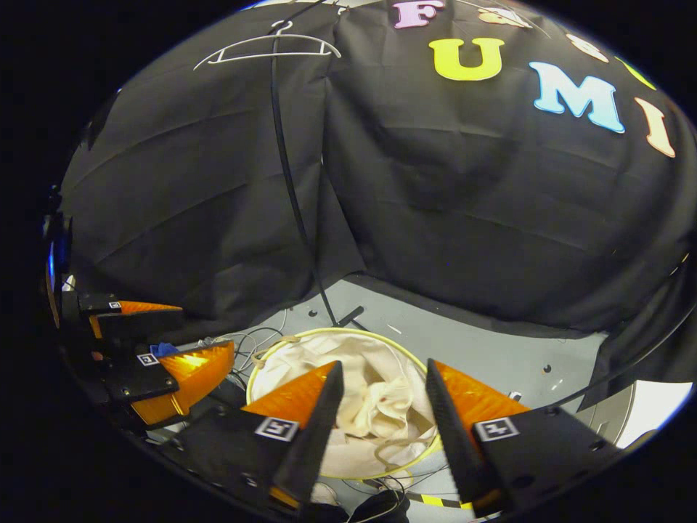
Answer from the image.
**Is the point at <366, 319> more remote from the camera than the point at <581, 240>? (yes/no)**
yes

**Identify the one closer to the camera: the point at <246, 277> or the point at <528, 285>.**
the point at <528, 285>

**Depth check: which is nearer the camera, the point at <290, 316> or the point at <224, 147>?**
the point at <224, 147>

